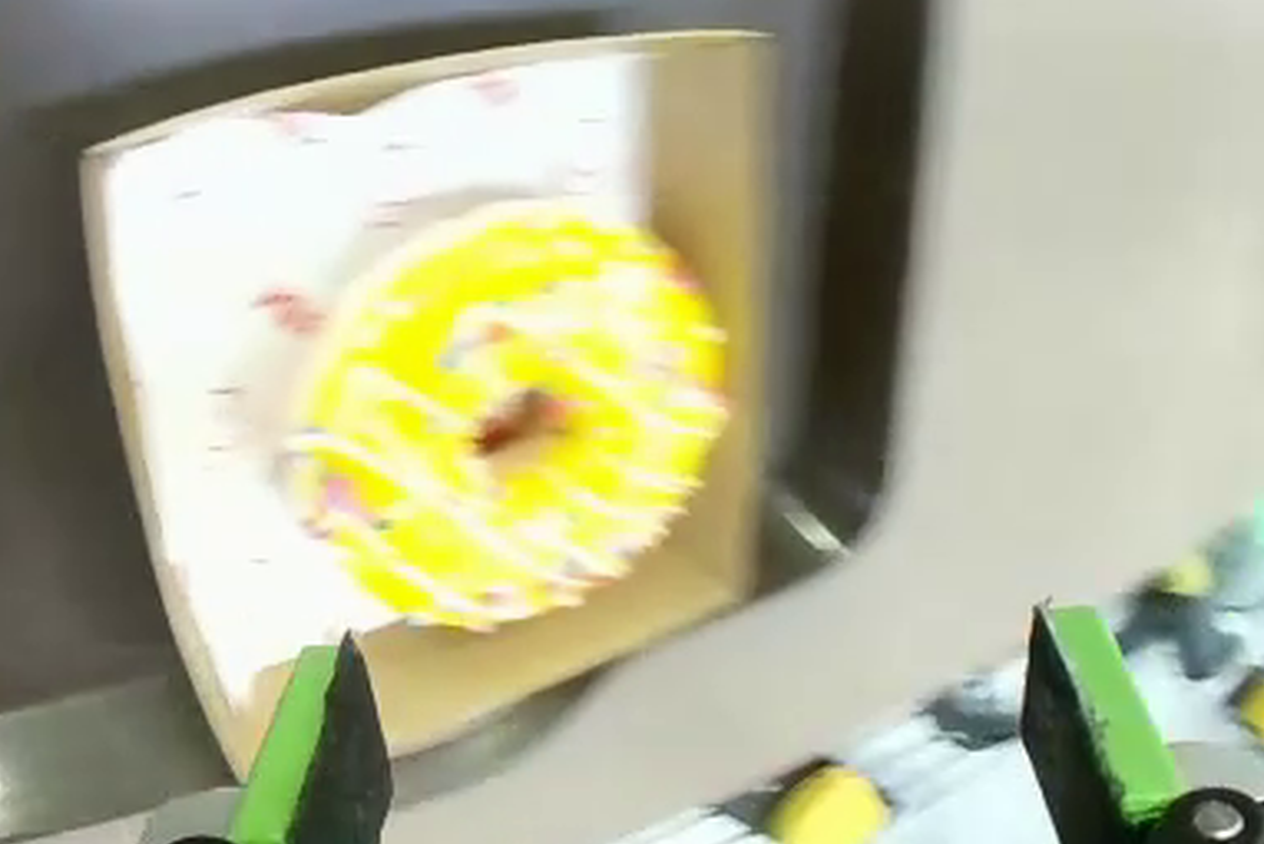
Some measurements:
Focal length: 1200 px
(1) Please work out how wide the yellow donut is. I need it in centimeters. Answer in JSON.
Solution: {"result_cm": 9.3}
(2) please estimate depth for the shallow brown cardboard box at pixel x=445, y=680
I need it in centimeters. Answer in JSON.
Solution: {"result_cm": 26.2}
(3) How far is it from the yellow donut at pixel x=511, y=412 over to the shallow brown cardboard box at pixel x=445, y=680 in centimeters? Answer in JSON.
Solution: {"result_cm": 7.1}
